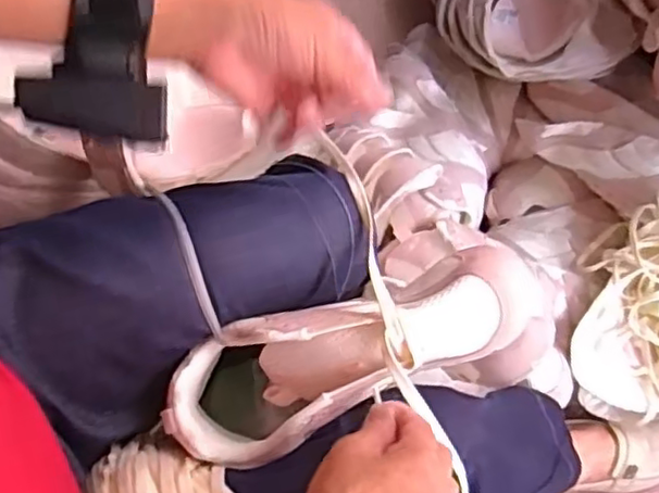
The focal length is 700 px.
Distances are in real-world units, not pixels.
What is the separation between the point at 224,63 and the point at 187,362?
19.9 cm

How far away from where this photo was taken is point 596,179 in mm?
747

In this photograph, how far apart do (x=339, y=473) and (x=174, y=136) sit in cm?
35.0

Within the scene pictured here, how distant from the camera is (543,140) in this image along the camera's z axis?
0.755 m

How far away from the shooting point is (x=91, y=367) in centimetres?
43.3

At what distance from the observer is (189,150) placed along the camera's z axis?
1.920 feet

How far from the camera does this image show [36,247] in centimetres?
42.7

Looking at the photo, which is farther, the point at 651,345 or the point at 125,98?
the point at 651,345

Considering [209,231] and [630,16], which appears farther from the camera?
[630,16]

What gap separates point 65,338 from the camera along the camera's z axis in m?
0.428

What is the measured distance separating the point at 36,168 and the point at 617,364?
0.612 metres

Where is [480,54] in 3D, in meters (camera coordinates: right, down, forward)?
(0.171, -0.218, 0.790)

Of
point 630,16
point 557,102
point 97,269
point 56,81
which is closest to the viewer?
point 56,81

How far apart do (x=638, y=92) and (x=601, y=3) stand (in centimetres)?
15.2

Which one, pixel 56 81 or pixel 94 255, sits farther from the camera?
pixel 94 255

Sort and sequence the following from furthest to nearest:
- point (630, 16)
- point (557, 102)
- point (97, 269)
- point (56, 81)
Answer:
point (557, 102) > point (630, 16) > point (97, 269) > point (56, 81)

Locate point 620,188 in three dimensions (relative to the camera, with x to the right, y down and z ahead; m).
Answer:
(0.306, -0.061, 0.732)

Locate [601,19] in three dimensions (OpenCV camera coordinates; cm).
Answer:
(28.0, -23.4, 71.6)

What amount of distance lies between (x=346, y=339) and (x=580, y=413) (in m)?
0.481

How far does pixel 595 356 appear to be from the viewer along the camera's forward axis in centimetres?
74.6

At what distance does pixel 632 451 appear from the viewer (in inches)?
30.64

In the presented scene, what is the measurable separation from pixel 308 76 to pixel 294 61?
0.015 metres

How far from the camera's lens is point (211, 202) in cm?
46.5
